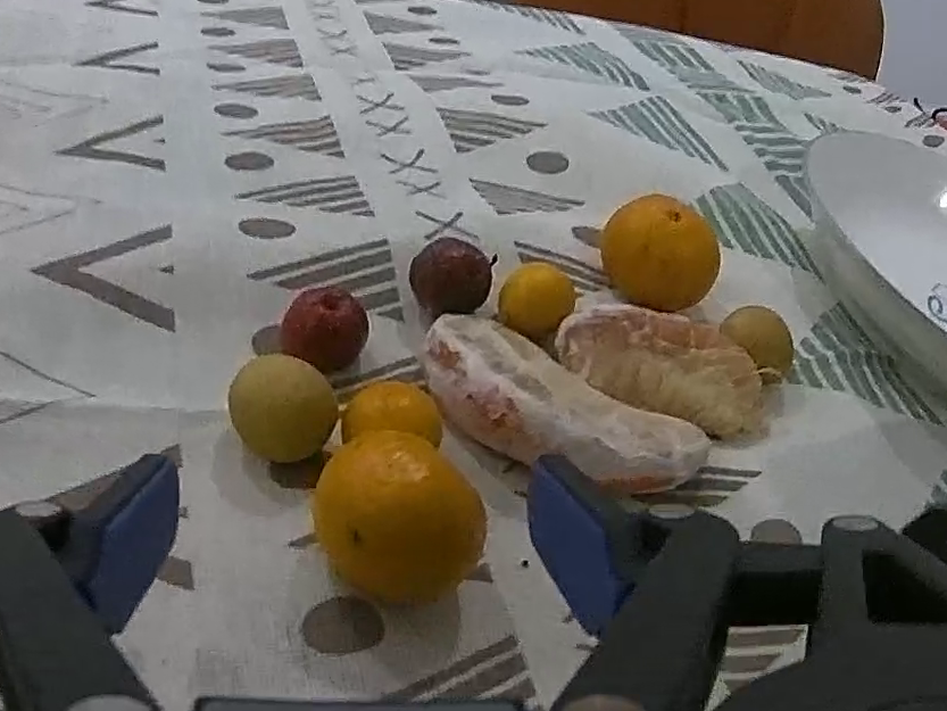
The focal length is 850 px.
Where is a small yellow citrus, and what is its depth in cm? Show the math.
Location: (538, 300)
Edge pixels: (504, 280), (565, 319)
Apparent span = √((565 - 504)² + (319 - 280)²) = 72 px
Physical span ≈ 2.2 cm
Distance from the camera = focal length × physical span / apparent span = 850 × 2.2 / 72 = 26.0 cm
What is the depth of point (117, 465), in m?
0.199
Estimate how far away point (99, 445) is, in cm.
20.2
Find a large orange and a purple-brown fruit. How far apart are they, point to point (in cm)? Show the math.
Large orange: pixel (398, 512), depth ≈ 16.7 cm
Purple-brown fruit: pixel (453, 278), depth ≈ 25.3 cm
Difference across the image ≈ 5.1 cm
Depth difference = 25.3 - 16.7 = 8.6 cm
Total distance = √(difference across the image² + depth difference²) = √(5.1² + 8.6²) = 10.0 cm
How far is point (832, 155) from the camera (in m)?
0.349
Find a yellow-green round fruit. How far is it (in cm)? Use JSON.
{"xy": [281, 408], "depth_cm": 20.1}
